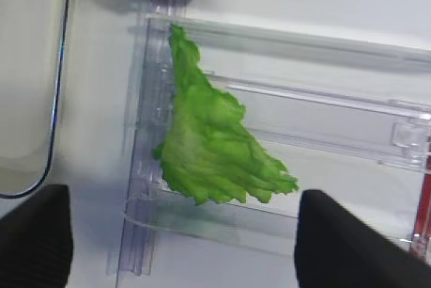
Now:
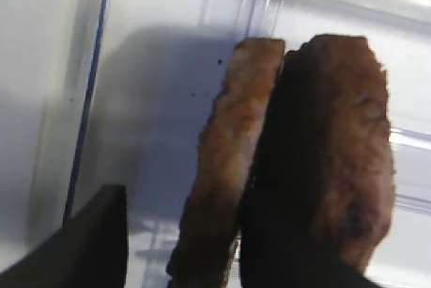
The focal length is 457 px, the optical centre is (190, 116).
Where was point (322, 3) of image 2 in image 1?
out of view
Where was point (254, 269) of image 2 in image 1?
on the gripper
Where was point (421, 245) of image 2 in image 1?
[341, 2]
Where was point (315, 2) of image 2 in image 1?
out of view
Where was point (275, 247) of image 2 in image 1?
on the gripper
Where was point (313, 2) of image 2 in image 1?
out of view
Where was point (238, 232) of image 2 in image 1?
on the gripper
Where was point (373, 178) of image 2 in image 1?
out of view
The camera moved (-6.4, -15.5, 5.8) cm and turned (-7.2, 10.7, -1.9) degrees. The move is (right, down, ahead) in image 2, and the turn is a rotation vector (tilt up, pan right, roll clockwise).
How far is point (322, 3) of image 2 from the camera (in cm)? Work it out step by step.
In image 1: out of view, so can't triangulate
Depth by eye: about 18.5 cm
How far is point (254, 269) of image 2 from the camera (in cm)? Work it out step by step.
In image 1: it moves with the camera, so can't triangulate
Depth by eye: about 10.5 cm
